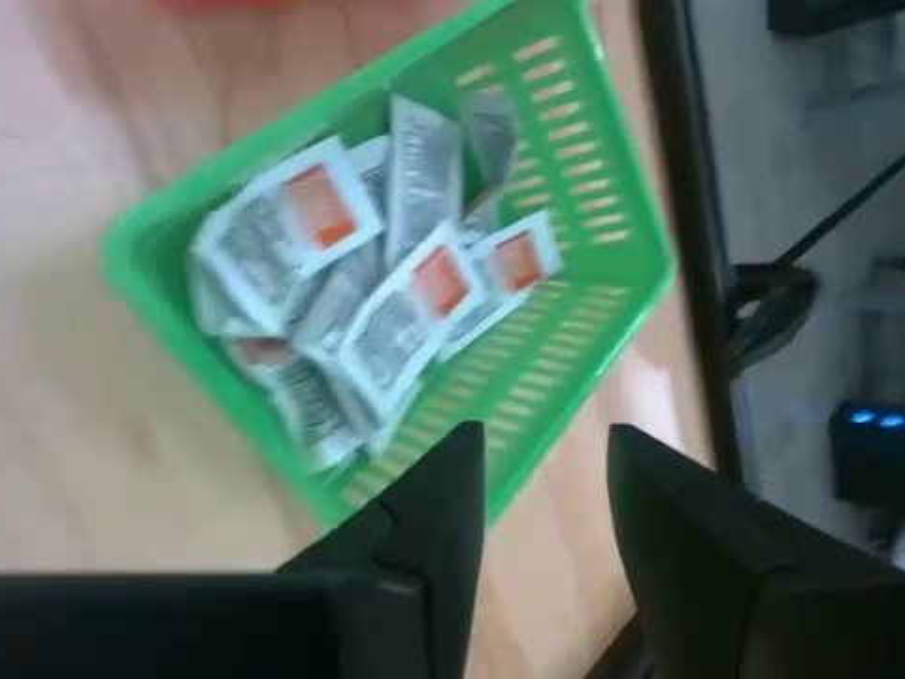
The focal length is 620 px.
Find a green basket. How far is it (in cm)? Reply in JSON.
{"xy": [519, 48], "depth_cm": 19.8}
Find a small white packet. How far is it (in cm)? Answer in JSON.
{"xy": [515, 255], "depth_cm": 23.0}
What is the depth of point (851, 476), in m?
3.038
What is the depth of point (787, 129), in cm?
252.5
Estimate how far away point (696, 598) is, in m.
0.071
